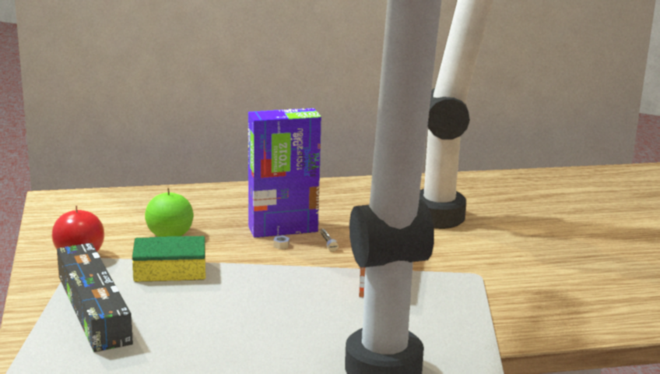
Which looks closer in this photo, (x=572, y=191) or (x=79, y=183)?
(x=572, y=191)

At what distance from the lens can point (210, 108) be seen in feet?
5.55

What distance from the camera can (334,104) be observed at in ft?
5.67

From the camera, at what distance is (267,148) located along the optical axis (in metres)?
1.34

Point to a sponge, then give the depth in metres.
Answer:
(169,259), 1.248 metres

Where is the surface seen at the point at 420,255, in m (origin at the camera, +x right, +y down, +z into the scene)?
(0.089, 0.067, 1.012)

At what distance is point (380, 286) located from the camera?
1024mm

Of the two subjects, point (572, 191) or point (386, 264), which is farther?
point (572, 191)

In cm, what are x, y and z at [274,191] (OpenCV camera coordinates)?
(-7.4, 0.6, 137.1)

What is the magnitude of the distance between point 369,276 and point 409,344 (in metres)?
0.09

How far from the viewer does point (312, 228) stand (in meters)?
1.41

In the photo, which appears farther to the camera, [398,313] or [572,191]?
[572,191]

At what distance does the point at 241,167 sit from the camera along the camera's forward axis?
68.50 inches

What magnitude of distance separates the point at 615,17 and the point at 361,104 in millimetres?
462

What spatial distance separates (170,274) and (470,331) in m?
0.37

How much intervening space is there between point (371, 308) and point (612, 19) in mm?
945

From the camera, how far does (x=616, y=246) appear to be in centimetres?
139.6

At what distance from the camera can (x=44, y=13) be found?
1583mm
